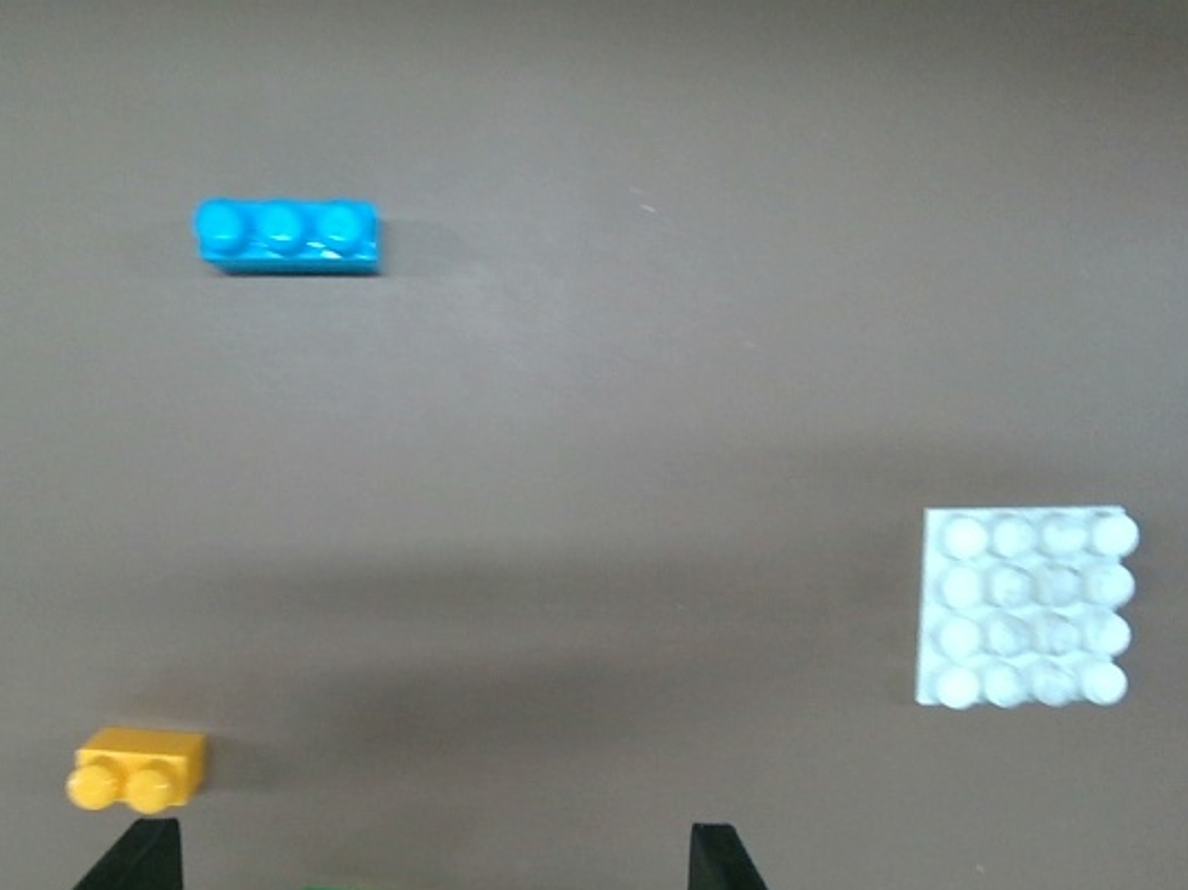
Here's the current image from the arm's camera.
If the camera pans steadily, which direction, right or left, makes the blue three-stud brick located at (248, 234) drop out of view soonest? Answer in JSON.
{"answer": "right"}
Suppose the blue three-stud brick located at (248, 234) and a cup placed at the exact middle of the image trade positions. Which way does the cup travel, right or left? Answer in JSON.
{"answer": "left"}
